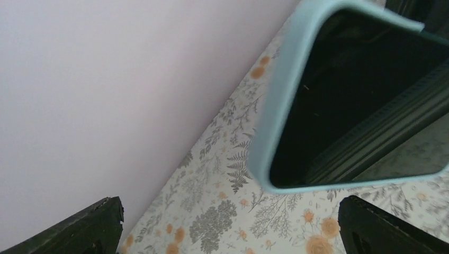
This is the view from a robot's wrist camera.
Operator: Tell the distance of the fingers tips to the light blue phone case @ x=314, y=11. Answer in millimetres. A rough figure will do. Number only.
Robot: 78
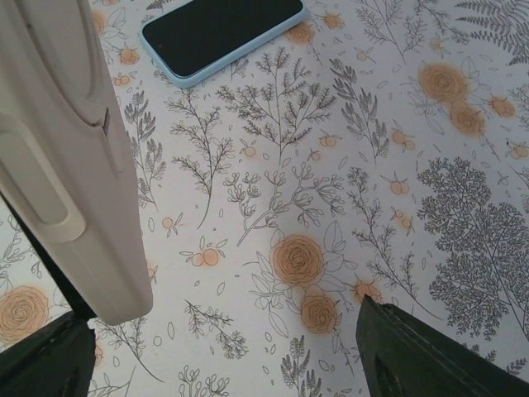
Operator: Tell the distance of the fingers tips to the flower-printed cloth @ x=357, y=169. Answer in millimetres. A rough figure will do. Number only.
Robot: 234
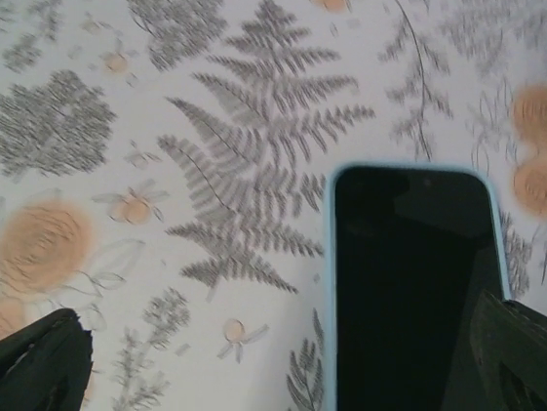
Operator: Tell the distance of the fingers tips to the light blue phone case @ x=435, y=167. Answer in millimetres. A rough figure will do. Number only.
Robot: 121
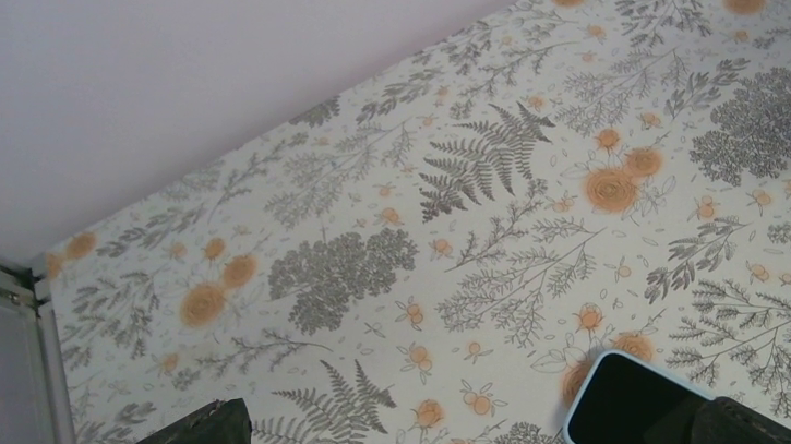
Operator: Tell the distance of the fingers tips to the flower-printed cloth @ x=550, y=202. Answer in millimetres. A rough figure will do. Number only.
Robot: 331
